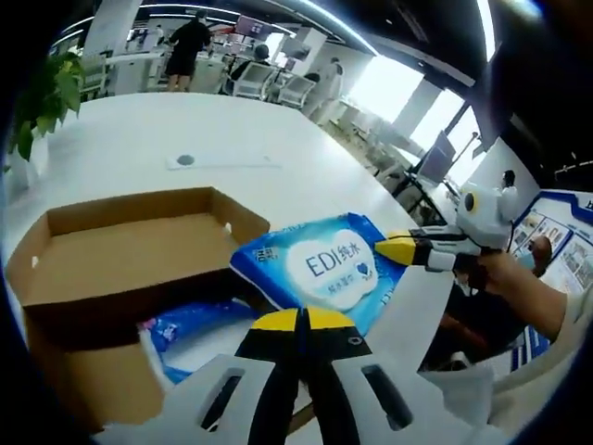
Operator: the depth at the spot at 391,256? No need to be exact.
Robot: About 0.20m.
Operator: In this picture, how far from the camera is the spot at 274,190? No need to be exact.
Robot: Depth: 0.41m.
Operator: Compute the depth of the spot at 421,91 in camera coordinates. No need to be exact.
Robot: It's 3.33m away.
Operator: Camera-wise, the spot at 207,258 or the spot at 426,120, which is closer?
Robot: Pretty sure it's the spot at 207,258.
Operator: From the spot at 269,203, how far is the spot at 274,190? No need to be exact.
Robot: ~0.05m
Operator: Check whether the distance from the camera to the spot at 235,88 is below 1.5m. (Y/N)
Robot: N
